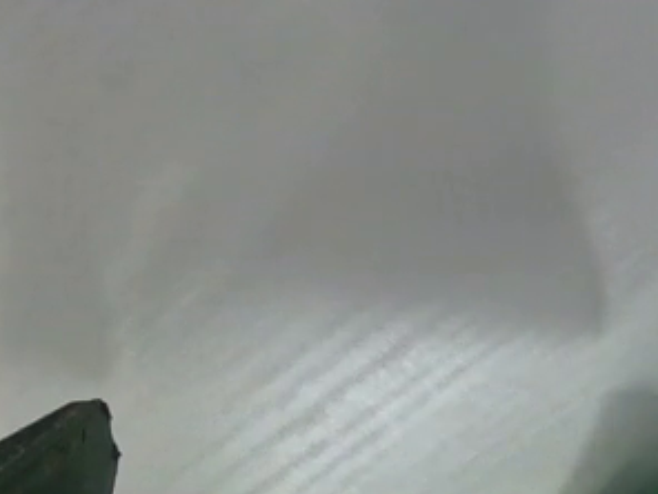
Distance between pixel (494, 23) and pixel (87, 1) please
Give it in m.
Approx. 0.06 m.
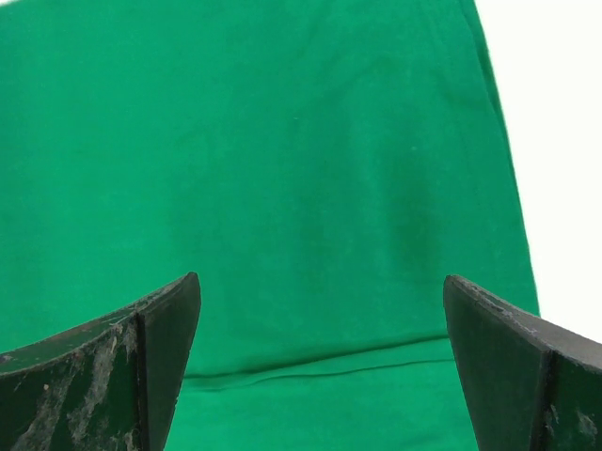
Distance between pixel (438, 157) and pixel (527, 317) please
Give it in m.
Approx. 0.14 m.
